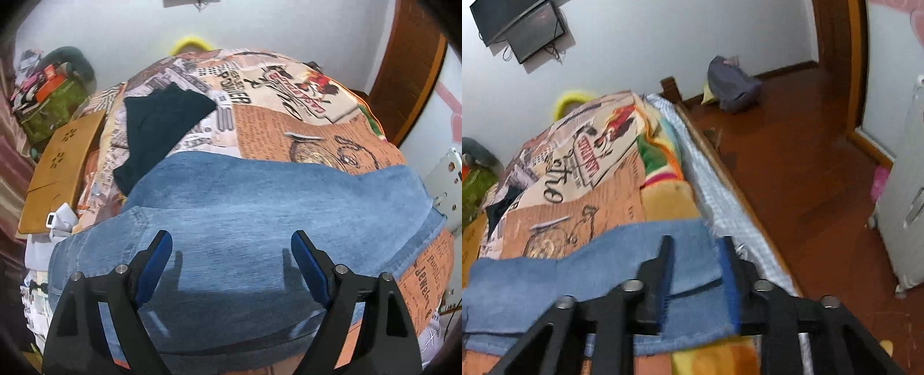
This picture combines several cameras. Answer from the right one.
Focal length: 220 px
Measured in 3D, the distance from pixel (601, 275) to the red-brown floor @ (803, 174) is 1011 mm.
Between pixel (579, 253) and pixel (662, 2), the object deeper in the scene is pixel (662, 2).
With pixel (601, 275) set to zero depth, pixel (637, 63) sits at 1112 mm.
Of the red-brown floor @ (803, 174) and pixel (733, 230), the more distant from the viewpoint is the red-brown floor @ (803, 174).
Looking through the camera, pixel (781, 13) is about 1347 mm away.
